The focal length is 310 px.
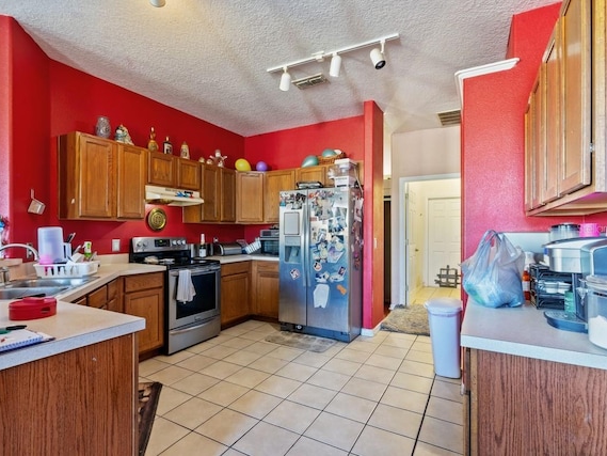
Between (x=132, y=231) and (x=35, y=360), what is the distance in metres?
2.67

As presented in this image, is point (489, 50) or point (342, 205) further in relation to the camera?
point (342, 205)

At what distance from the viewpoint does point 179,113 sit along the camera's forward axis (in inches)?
151

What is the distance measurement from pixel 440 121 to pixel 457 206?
2522 millimetres

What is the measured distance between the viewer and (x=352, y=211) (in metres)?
3.52

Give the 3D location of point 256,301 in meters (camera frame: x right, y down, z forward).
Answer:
(-0.63, 0.97, 4.11)

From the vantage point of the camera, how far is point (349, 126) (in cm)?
412

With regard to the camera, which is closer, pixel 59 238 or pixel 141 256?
pixel 59 238

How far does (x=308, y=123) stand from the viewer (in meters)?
4.35

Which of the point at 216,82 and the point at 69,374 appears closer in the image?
the point at 69,374

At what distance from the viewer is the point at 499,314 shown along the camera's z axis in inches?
59.6

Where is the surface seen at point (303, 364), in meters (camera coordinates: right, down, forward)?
(-0.01, 1.25, 2.87)

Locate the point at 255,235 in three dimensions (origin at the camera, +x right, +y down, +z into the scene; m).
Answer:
(-0.74, 0.11, 4.75)

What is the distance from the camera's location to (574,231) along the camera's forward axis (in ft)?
5.76

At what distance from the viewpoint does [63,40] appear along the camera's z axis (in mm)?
2323

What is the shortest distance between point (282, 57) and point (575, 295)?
2.55 meters

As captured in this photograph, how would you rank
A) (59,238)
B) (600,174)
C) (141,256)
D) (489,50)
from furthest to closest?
(141,256) > (489,50) > (59,238) > (600,174)

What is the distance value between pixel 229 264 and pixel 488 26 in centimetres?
328

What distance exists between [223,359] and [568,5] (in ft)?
10.5

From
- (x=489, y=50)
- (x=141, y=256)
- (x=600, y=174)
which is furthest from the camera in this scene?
(x=141, y=256)

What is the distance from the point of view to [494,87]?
2248 millimetres

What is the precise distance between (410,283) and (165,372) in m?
3.89

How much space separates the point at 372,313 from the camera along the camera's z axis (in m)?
3.70
